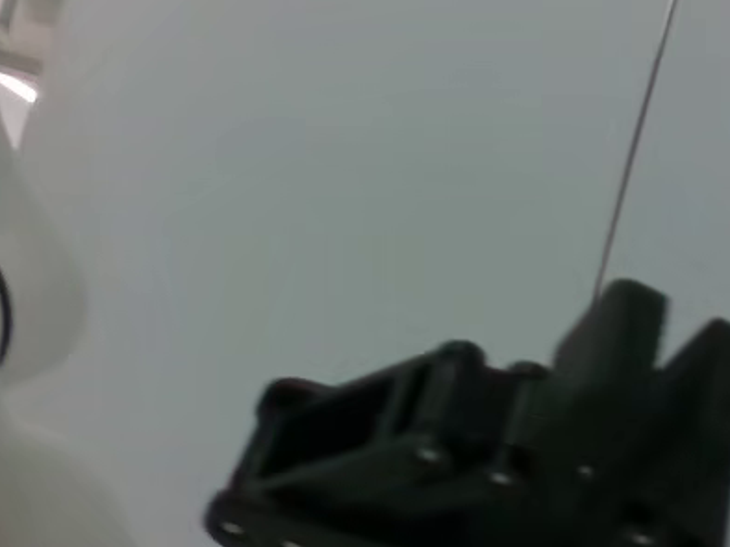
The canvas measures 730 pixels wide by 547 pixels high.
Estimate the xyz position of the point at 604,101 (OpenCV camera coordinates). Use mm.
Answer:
(167, -120, 781)

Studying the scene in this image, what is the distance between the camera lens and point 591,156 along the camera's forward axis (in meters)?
0.776

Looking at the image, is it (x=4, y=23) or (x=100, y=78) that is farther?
(x=4, y=23)

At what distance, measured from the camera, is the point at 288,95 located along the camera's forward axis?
784mm

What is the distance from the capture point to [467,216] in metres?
0.771

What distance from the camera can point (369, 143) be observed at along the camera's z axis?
2.556 feet

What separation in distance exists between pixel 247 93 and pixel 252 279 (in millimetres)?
128

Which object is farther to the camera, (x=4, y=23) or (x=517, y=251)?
(x=4, y=23)

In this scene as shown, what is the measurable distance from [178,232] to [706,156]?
0.367 meters

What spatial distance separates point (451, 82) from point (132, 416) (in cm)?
31.3

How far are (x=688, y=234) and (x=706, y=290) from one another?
41 millimetres

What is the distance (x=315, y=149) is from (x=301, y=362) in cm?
14.7

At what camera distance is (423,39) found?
2.587 feet

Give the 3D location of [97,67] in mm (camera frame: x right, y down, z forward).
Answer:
(-181, -139, 788)

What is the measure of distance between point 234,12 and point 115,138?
0.119 meters

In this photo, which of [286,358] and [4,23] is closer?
[286,358]

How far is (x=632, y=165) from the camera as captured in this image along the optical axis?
772 millimetres

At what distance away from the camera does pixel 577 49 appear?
0.786 m

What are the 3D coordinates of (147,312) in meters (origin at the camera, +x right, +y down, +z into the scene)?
(-0.145, 0.026, 0.762)

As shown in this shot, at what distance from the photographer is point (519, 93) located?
2.568 feet

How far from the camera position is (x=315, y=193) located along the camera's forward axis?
2.540 feet
